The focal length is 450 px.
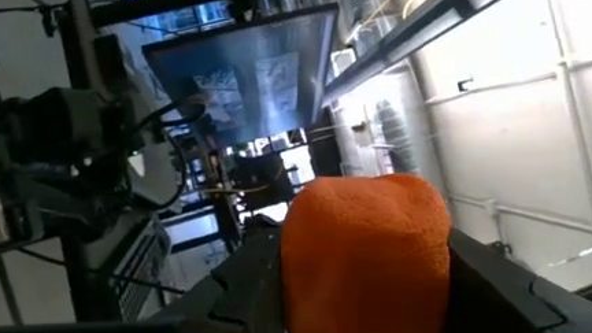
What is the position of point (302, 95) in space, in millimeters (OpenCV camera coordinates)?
(19, -202, 1254)

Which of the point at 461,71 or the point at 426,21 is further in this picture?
the point at 461,71

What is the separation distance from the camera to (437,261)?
85mm

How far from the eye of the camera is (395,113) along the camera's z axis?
14.770 feet

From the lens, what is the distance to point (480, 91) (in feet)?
11.399

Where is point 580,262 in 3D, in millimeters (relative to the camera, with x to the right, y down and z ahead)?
(1982, 669, 2986)

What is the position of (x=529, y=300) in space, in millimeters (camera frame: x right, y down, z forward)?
(36, 20, 66)

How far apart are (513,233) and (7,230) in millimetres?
3966

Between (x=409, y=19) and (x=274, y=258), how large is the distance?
2.621 metres

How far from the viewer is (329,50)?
105.7 centimetres

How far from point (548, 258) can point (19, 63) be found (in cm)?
393.2

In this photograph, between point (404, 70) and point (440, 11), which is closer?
point (440, 11)

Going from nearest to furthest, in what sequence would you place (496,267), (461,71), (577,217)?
(496,267), (577,217), (461,71)

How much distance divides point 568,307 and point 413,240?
0.029 m

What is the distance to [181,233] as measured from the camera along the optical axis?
373.0cm

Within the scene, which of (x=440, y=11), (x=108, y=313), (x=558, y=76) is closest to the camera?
(x=108, y=313)

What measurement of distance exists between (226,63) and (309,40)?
19.2cm

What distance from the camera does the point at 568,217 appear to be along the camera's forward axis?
9.865ft

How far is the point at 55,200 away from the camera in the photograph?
1.383 feet

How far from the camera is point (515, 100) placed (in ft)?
10.191

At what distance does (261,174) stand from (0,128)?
334.7 centimetres

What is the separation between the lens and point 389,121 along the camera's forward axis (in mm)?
4624

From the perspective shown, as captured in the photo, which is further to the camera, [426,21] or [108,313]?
[426,21]
